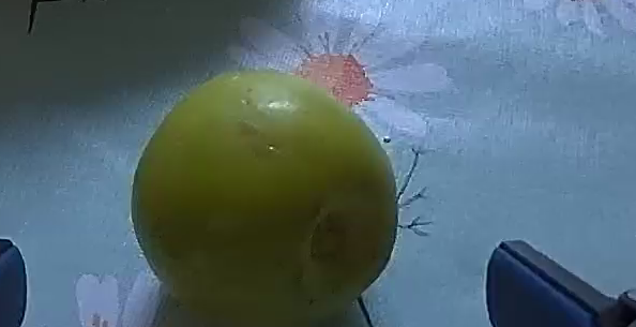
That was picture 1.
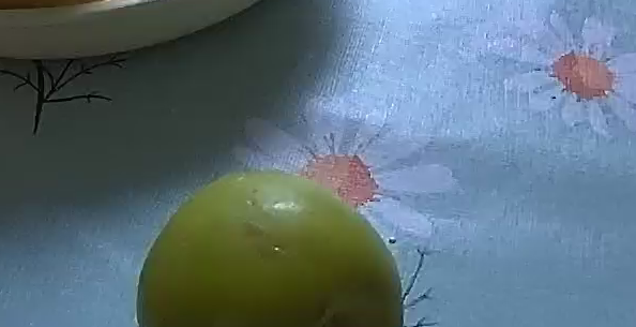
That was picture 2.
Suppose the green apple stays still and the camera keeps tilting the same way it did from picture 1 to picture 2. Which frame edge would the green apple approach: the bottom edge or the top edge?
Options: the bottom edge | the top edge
the bottom edge
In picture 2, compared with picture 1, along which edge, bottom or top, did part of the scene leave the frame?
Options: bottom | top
bottom
